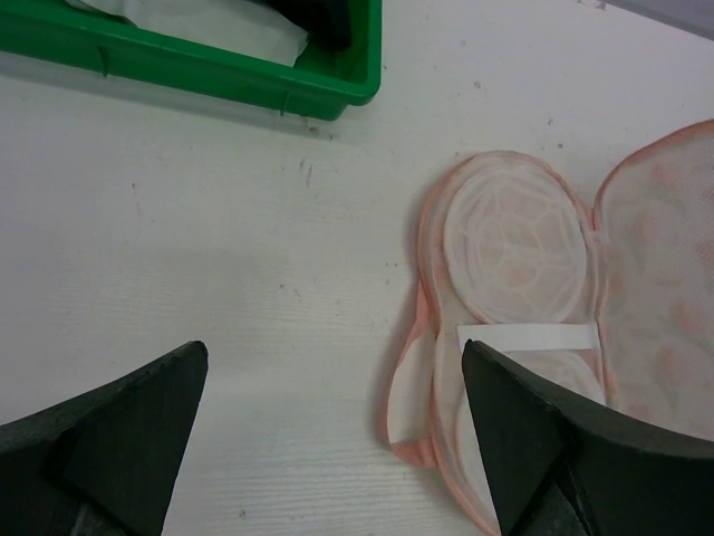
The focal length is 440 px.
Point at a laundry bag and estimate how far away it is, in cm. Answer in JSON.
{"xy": [669, 278], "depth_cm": 36.9}
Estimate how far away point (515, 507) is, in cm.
10.1
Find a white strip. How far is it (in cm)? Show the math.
Pixel: (526, 334)
Edges: (528, 323), (528, 350)
Span in the image = 350 - 323 = 27 px
Actual span ≈ 2.4 cm
Depth = focal length · actual span / span in the image = 440 · 2.4 / 27 = 39.1 cm
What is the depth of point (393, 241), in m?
0.359
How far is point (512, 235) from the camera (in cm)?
39.9
